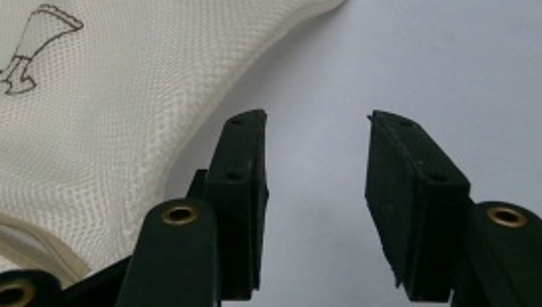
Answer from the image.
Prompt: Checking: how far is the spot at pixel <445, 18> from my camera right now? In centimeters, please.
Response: 27.0 centimeters

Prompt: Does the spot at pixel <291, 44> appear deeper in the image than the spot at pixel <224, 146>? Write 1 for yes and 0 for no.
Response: 1

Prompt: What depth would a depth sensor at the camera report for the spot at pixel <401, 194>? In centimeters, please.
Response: 8.4 centimeters

